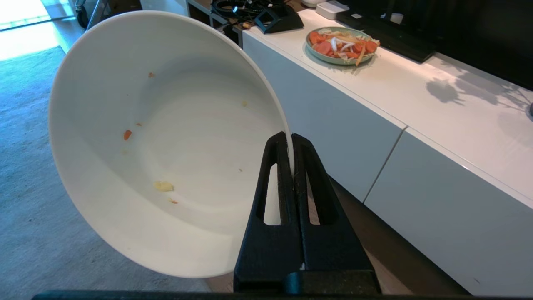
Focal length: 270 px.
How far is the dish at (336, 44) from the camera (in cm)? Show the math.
Physical size ≈ 18.7 cm
Endpoints: (306, 40), (375, 51)
Size in the image = √((375 − 306)² + (51 − 40)²) = 70 px
Depth = focal length × physical size / size in the image = 270 × 18.7 / 70 = 72.1 cm
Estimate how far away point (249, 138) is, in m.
0.165
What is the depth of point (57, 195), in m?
0.899
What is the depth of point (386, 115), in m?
0.589
